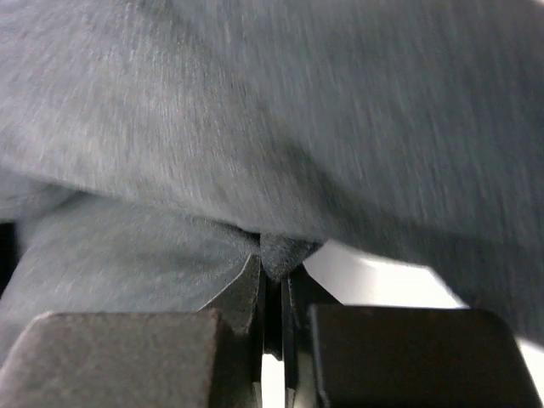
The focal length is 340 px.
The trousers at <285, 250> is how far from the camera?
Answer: ~0.120 meters
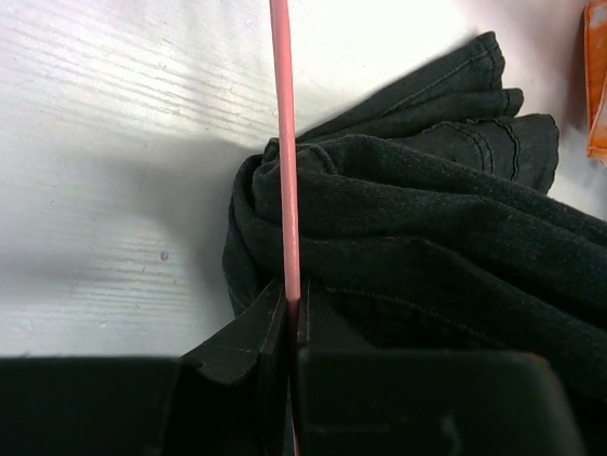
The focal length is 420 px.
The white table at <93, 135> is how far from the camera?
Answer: ~0.169 meters
